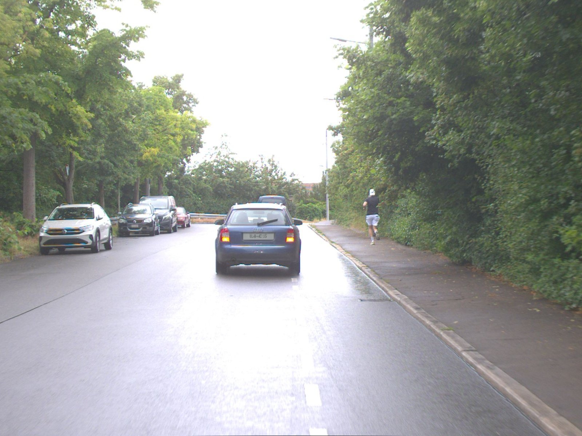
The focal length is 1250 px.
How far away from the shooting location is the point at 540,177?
1703 cm

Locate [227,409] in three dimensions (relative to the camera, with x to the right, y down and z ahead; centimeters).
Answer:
(-47, 140, 917)

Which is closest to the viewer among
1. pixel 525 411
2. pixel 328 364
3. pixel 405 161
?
pixel 525 411

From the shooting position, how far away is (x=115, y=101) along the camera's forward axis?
41.7 metres

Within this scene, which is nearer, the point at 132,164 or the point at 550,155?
the point at 550,155

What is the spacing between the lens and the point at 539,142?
16.2 m

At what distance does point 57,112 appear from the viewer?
130 ft

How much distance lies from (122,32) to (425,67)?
76.1 ft

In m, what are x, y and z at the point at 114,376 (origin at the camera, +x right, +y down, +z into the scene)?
(-1.55, 1.38, 10.90)

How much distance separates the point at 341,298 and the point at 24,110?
1818 cm

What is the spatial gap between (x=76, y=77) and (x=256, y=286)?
2069 cm

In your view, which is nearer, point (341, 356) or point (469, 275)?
point (341, 356)

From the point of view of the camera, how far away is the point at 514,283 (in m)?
20.9

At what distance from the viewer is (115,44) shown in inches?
1593

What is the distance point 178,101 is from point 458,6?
56.0 metres

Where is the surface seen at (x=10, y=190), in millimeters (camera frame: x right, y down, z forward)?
(-12115, -1166, 53700)

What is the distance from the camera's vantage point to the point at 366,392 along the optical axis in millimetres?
10063

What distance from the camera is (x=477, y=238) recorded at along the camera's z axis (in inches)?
941

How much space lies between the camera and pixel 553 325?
14280mm

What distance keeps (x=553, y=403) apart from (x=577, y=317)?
6205mm

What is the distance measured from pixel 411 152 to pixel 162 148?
155ft

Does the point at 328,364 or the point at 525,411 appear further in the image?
the point at 328,364

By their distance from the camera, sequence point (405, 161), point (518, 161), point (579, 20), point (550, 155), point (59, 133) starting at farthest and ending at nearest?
point (59, 133), point (405, 161), point (518, 161), point (550, 155), point (579, 20)
